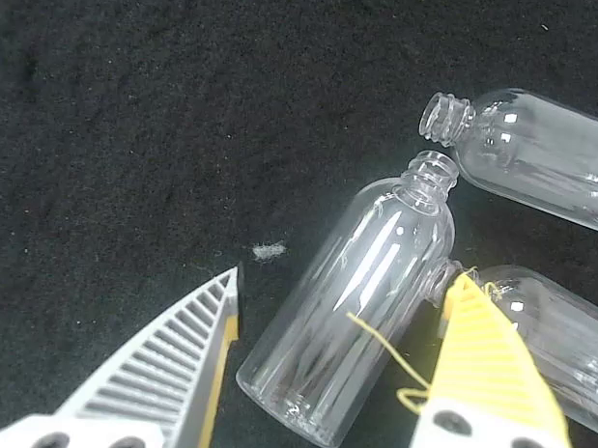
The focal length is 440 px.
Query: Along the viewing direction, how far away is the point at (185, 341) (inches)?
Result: 3.9 inches
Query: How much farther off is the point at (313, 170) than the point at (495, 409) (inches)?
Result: 4.1 inches
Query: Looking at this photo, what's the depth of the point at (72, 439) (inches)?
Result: 2.7 inches
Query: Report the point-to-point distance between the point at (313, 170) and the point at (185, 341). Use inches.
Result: 4.3 inches
